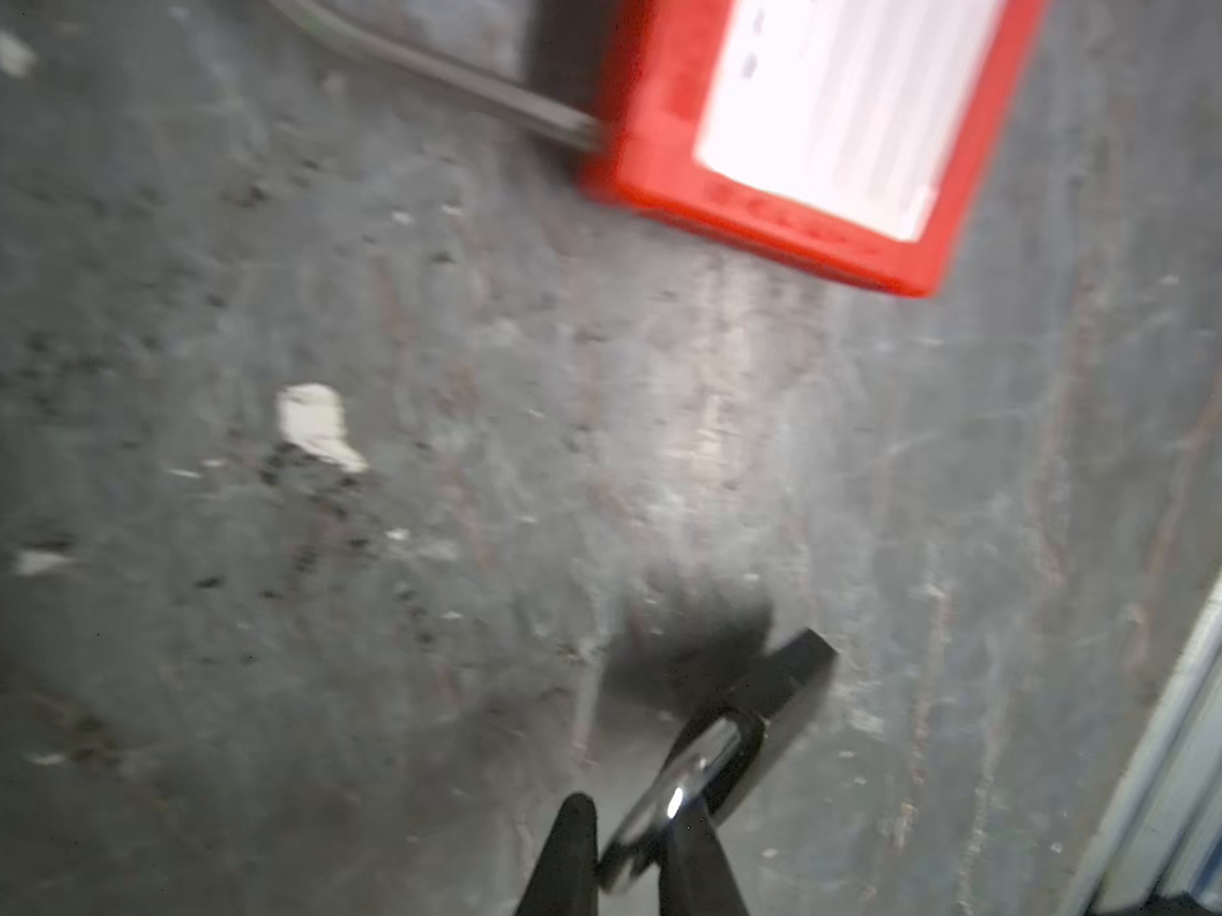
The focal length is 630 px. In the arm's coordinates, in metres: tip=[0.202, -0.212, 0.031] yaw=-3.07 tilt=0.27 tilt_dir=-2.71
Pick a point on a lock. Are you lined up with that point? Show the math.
Lock: pixel (807, 84)
Going straight down, the gripper lands at: (589, 722)
Error right in the picture ≈ 0.021 m
Error up in the picture ≈ 0.094 m
Picture right, in the arm's axes = (cos(yaw), sin(yaw)) = (cos(-3.07), sin(-3.07)) = (-0.997, -0.072)
Picture up, in the arm's axes = (-sin(yaw), cos(yaw)) = (0.072, -0.997)
Move = error right × picture right + error up × picture up = 0.021 × (-0.997, -0.072) + 0.094 × (0.072, -0.997) = (-0.014, -0.095) m
Target = tip + move = (0.202, -0.212) + (-0.014, -0.095) = (0.188, -0.307) m
Length of the move = √((-0.014)² + (-0.095)²) = 0.096 m
Lined up (within 0.02 m)? 0.096 ≥ 0.02, so no
